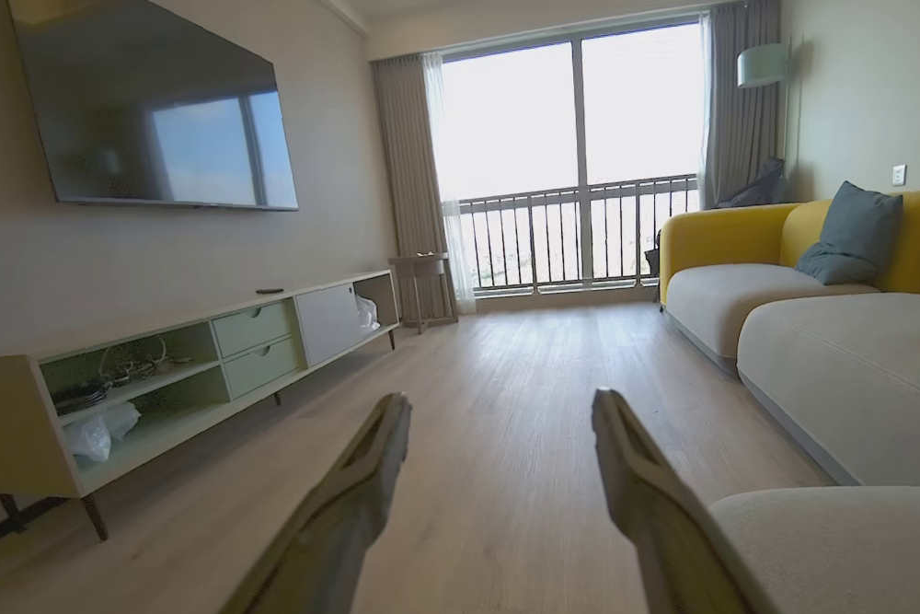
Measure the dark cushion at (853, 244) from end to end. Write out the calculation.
True span ≈ 33.3 cm
Opposite edges: (831, 284), (882, 194)
Apparent span = √((882 - 831)² + (284 - 194)²) = 103 px
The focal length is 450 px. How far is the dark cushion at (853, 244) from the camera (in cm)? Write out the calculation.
Distance = focal length × true span / apparent span = 450 × 33.3 / 103 = 145.5 cm
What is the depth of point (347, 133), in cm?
297.3
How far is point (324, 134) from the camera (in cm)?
271.8
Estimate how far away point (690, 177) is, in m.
3.25
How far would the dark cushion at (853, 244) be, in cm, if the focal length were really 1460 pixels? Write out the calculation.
Distance = focal length × true span / apparent span = 1460 × 33.3 / 103 = 472.0 cm
